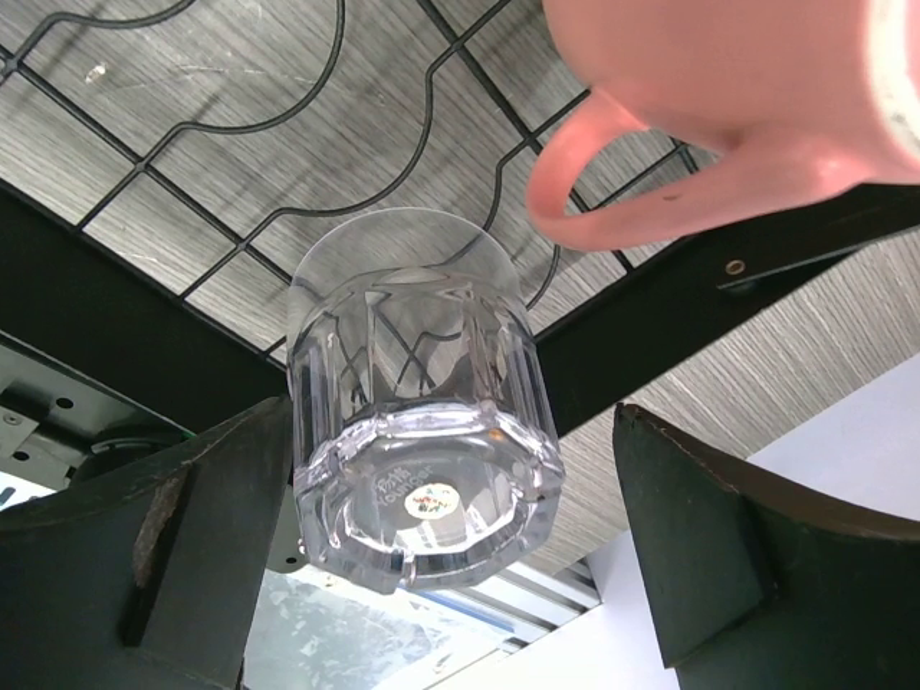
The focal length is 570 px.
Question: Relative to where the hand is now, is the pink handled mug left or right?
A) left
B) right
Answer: B

